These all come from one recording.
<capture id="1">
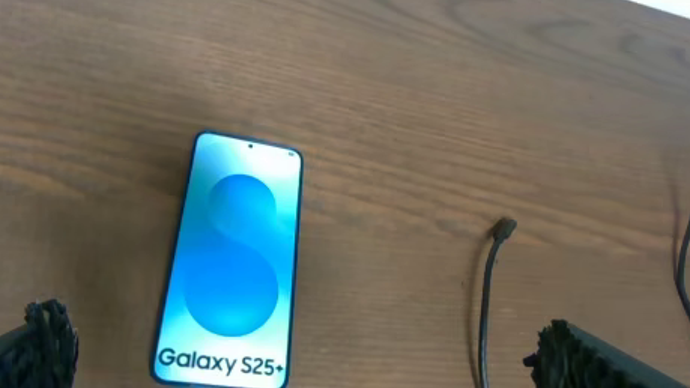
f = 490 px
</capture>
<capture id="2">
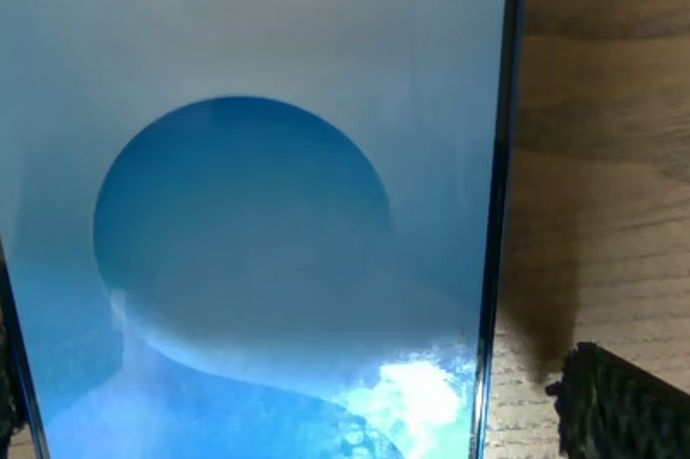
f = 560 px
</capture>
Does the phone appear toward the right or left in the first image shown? Left.
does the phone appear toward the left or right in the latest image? Left.
